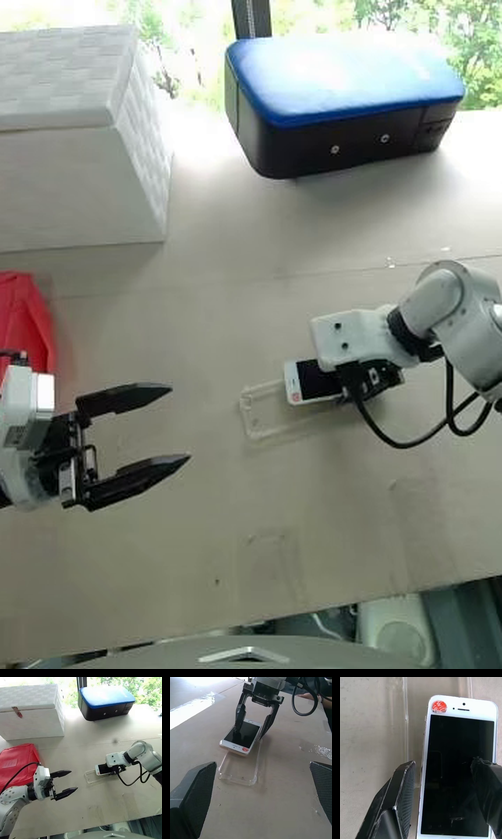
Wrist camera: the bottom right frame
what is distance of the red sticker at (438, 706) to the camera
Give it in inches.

4 in

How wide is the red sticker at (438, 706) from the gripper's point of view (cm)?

1 cm

